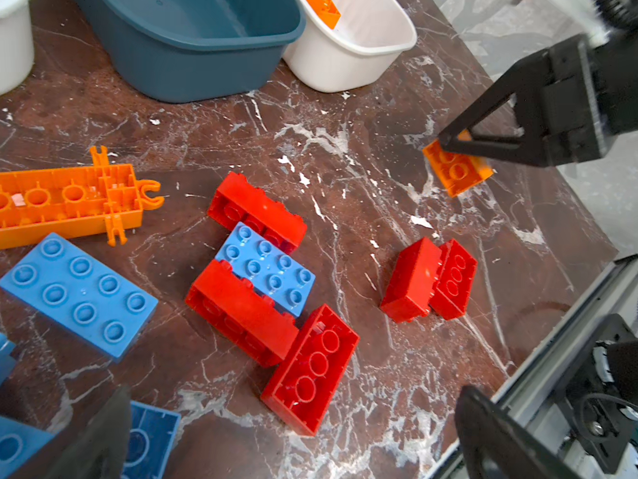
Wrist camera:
> Please report the distance between the lens and the surface at column 269, row 117.
About 29.5 centimeters
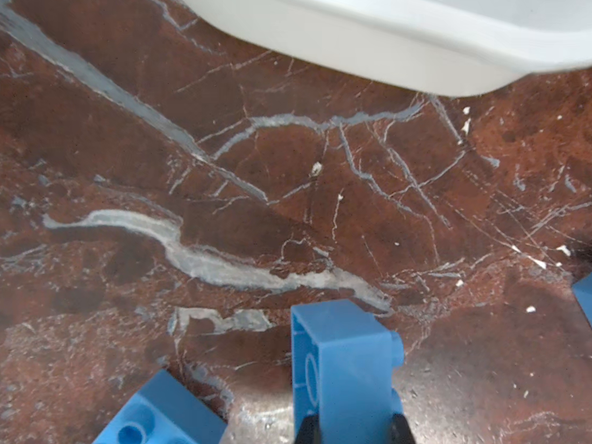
> Please report the distance between the lens and the surface at column 485, row 435.
About 13.1 centimeters
